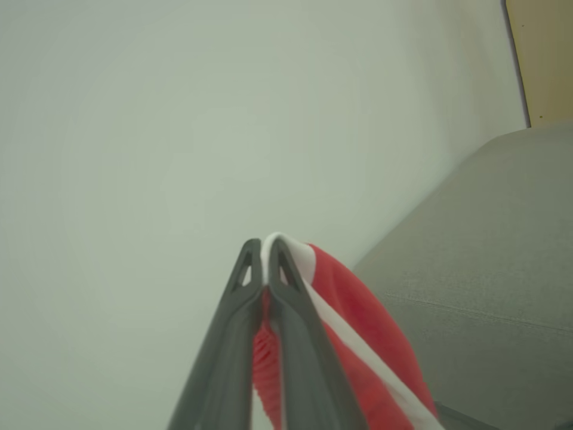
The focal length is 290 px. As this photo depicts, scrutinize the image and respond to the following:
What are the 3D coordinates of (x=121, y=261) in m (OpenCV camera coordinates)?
(-0.258, 0.073, 0.435)

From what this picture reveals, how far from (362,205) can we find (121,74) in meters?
0.583

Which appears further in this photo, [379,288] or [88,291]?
[379,288]

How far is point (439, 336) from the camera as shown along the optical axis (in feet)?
1.615

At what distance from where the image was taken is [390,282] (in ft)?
1.910

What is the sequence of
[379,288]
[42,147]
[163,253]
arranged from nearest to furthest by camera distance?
[42,147] → [163,253] → [379,288]

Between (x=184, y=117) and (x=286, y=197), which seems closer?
(x=184, y=117)

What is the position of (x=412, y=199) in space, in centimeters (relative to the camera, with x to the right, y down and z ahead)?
(36.5, -4.5, 86.4)

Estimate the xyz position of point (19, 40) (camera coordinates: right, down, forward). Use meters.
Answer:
(-0.344, -0.227, 0.346)

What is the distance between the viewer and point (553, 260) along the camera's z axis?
17.70 inches

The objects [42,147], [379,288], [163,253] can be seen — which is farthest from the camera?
[379,288]

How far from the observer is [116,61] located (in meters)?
0.420

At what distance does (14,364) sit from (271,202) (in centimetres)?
48.4

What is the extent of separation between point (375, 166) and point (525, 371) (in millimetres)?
521

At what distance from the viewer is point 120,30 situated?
41.9 cm

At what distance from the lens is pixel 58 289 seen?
15.05 inches

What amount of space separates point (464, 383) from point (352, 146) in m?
0.532

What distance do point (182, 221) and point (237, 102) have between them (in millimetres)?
247

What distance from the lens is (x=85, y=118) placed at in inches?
15.77

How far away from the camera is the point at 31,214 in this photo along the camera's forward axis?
363 millimetres

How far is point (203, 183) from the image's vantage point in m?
0.523

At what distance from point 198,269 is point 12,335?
0.892 ft
